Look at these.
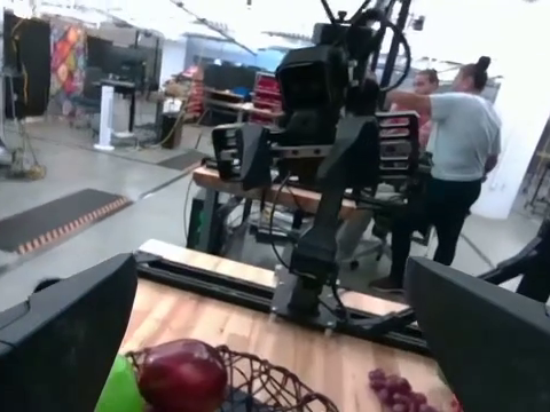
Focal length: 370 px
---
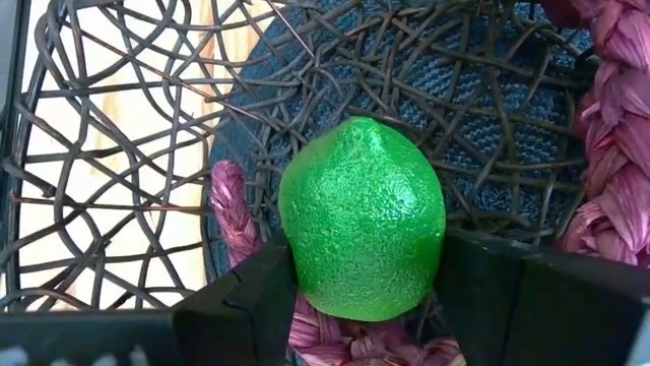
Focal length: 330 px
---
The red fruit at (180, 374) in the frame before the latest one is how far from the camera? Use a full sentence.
The distance from the camera to the red fruit at (180, 374) in the frame before the latest one is 0.342 metres.
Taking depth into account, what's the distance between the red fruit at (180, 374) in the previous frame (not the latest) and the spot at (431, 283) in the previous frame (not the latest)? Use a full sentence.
The estimated distance from the spot at (431, 283) in the previous frame (not the latest) to the red fruit at (180, 374) in the previous frame (not the latest) is 0.310 metres.
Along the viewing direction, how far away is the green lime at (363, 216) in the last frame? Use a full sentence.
As far as I can tell, the green lime at (363, 216) in the last frame is 0.083 metres from the camera.
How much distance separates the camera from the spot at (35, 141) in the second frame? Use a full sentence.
Along the camera's viewing axis, the spot at (35, 141) in the second frame is 0.314 metres out.
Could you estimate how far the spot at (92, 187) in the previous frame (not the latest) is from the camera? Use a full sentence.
The camera sees the spot at (92, 187) in the previous frame (not the latest) at a depth of 3.664 metres.
